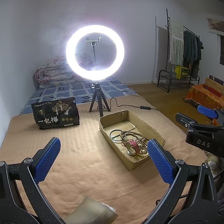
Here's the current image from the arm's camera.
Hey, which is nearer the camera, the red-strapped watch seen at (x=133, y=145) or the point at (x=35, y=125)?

the red-strapped watch seen at (x=133, y=145)

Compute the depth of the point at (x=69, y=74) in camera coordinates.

1.10 metres

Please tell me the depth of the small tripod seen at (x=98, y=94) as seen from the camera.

0.52 metres

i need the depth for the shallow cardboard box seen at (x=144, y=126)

0.45 metres

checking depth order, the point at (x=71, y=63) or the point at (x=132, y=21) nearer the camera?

the point at (x=71, y=63)

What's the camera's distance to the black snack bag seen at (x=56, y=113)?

0.46 metres

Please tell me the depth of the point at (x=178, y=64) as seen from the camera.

1.70 metres

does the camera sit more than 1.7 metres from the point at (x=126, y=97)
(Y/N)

N

